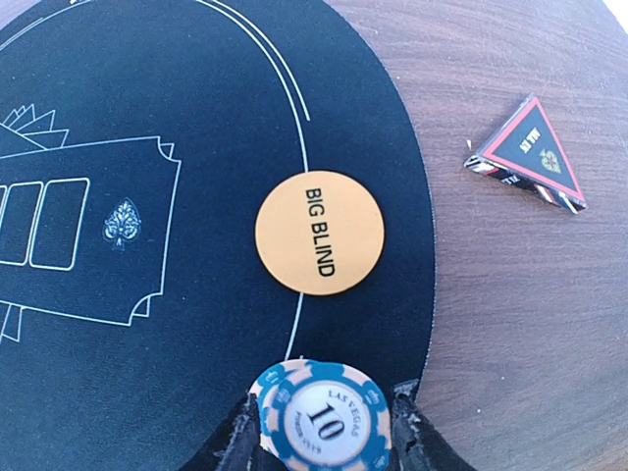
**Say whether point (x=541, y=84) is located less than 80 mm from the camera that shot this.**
no

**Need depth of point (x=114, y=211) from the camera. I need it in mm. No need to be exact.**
roughly 130 mm

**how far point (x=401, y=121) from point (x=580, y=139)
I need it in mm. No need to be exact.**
roughly 116 mm

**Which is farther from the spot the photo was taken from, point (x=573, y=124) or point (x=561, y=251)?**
point (x=573, y=124)

